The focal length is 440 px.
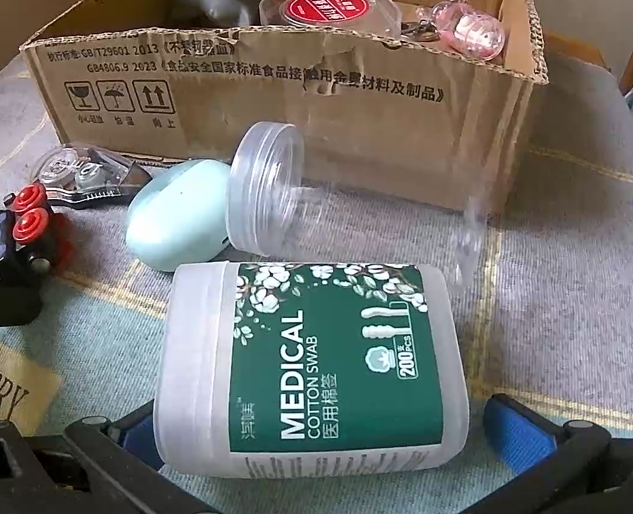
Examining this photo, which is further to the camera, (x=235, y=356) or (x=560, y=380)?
(x=560, y=380)

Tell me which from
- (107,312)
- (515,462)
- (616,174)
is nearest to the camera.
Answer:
(515,462)

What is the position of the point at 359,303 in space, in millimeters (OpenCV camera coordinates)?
(12, 13, 126)

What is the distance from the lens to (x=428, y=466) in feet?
0.369

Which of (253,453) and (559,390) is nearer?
(253,453)

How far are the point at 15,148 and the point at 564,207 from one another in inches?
13.40

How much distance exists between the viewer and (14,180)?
0.233m

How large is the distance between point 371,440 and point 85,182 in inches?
7.48

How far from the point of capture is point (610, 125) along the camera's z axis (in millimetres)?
256

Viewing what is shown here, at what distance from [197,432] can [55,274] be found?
0.131m

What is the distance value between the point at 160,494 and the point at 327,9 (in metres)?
0.232

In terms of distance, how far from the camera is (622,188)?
8.51 inches

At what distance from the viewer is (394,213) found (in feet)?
0.658

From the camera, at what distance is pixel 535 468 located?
0.067m

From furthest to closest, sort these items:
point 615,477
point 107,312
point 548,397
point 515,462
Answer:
point 107,312
point 548,397
point 515,462
point 615,477

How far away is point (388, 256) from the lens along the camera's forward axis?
0.615ft

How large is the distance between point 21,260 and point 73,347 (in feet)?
0.152

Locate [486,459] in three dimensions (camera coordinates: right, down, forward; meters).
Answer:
(0.058, 0.068, 0.134)

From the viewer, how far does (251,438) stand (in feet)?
0.347

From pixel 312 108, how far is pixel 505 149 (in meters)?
0.077

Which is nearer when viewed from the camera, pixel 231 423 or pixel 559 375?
pixel 231 423

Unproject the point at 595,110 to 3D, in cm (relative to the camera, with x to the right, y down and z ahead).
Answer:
(19.7, -10.9, 26.6)

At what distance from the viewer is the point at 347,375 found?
0.113 meters
